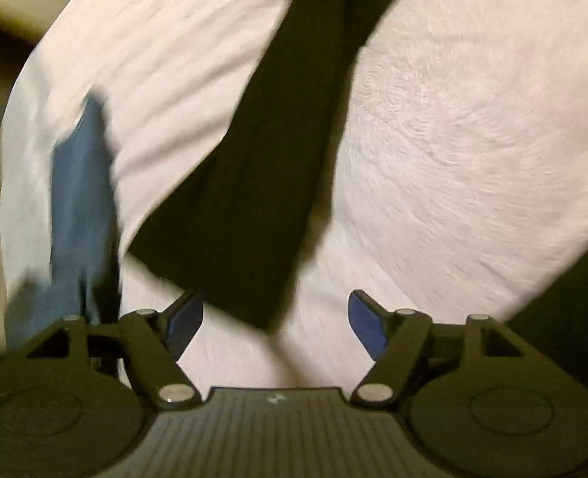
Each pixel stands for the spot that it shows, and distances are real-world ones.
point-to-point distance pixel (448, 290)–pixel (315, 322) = 8.8 centimetres.
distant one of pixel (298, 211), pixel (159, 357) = Pixel (298, 211).
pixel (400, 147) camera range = 20.5 centimetres.
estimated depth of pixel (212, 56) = 30.6 centimetres.
